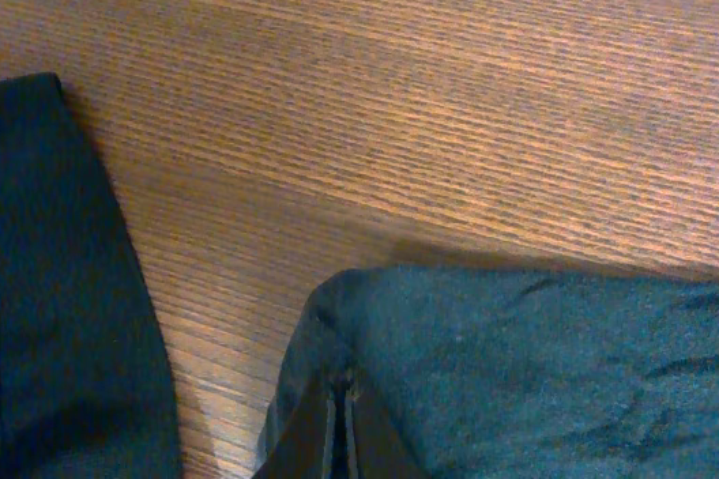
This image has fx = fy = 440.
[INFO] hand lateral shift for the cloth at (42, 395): 3.9 inches left
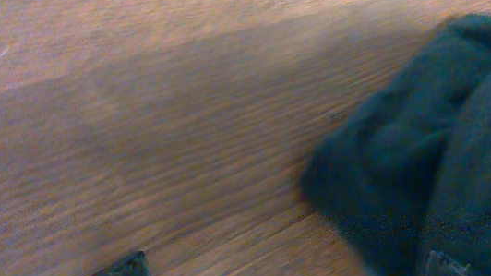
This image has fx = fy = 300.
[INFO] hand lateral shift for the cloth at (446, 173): 2.3 inches right
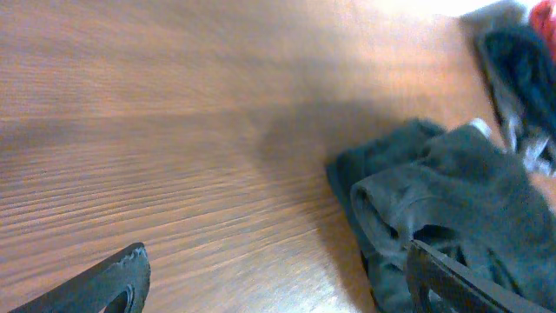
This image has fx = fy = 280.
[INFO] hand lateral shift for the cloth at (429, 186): 4.9 inches right
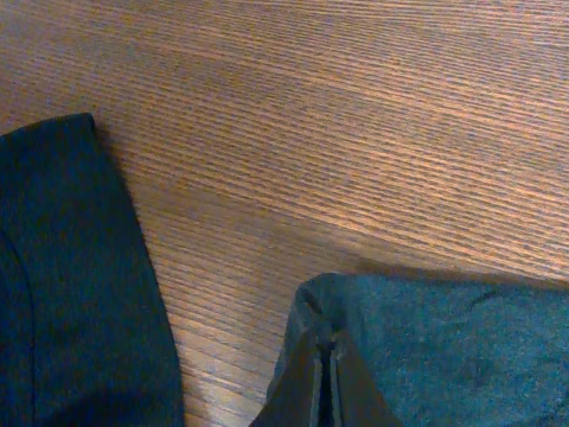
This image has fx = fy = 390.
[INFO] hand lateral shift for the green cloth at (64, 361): 4.1 inches left
